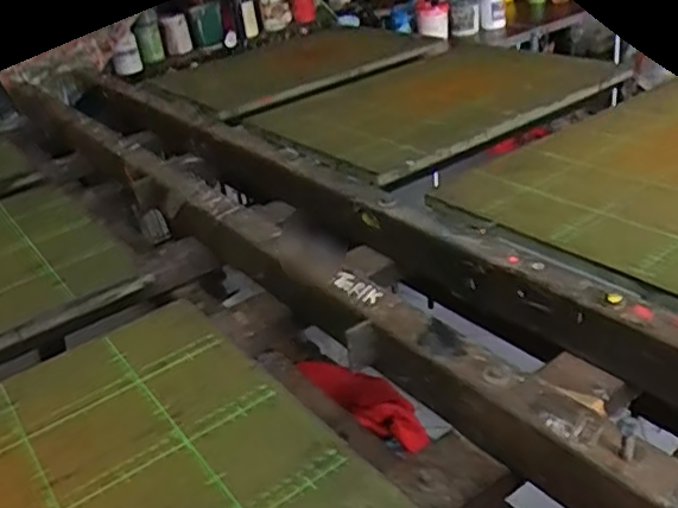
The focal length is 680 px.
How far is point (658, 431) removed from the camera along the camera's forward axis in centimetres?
64.0

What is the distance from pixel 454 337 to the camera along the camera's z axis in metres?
0.534

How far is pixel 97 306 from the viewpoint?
76.0 centimetres

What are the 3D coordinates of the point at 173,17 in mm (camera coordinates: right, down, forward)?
(-542, -777, 2228)

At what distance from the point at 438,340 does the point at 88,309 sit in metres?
0.417

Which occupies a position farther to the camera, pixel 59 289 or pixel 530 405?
pixel 59 289

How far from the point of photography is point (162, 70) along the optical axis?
2309mm

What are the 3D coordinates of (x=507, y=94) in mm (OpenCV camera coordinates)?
(301, -285, 1213)

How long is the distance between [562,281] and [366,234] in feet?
0.860

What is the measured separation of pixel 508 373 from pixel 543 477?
7.5 centimetres

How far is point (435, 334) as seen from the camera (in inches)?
21.34

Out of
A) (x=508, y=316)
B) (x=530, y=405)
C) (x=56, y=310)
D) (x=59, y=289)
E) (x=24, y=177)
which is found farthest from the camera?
(x=24, y=177)

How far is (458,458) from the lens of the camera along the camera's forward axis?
0.501 meters

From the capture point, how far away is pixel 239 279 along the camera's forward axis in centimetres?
88.7

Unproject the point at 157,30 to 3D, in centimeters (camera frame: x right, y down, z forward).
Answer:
(-57.9, -71.3, 216.3)

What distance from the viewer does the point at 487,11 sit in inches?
95.69

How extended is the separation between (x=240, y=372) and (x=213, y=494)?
129 millimetres

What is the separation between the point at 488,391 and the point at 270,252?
0.326 meters

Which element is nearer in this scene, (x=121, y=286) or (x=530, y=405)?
(x=530, y=405)

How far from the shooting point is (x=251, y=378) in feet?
1.917

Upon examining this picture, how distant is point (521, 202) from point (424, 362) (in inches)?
13.82

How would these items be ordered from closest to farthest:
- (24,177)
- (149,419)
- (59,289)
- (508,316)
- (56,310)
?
(149,419), (508,316), (56,310), (59,289), (24,177)
